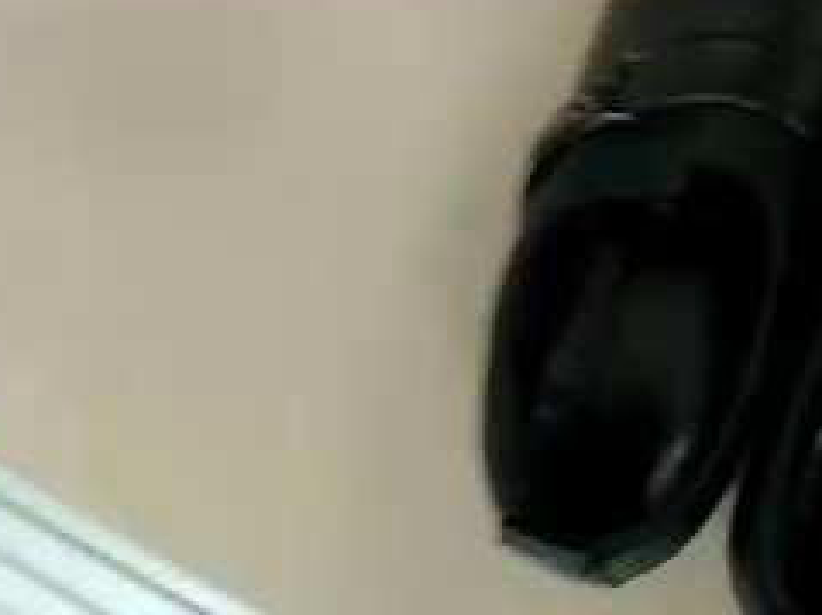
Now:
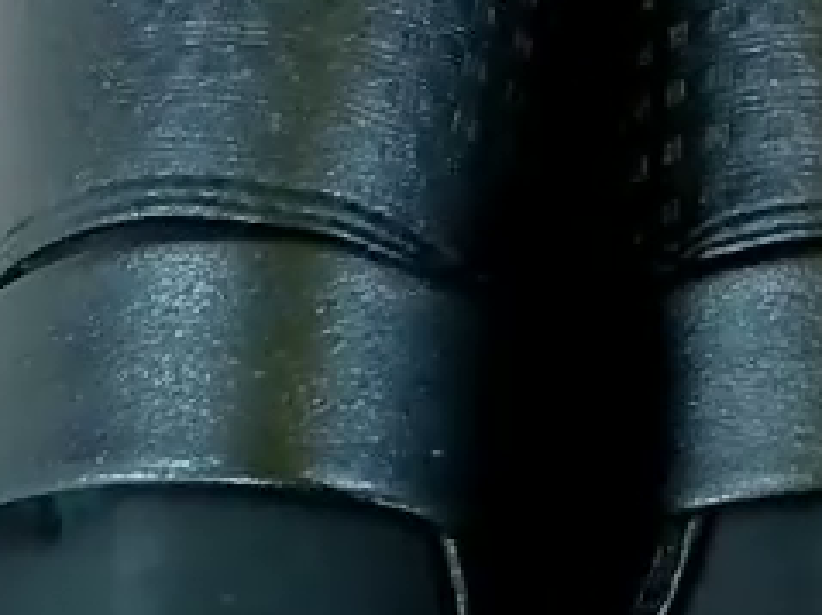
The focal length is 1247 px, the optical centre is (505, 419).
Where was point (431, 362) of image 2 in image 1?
[781, 107]
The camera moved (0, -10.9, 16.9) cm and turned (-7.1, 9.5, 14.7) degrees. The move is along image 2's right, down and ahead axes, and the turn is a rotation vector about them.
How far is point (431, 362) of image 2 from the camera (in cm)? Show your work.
Match in image 1: (781, 107)
Lens distortion: too large to triangulate
Depth by eye ≈ 10.1 cm
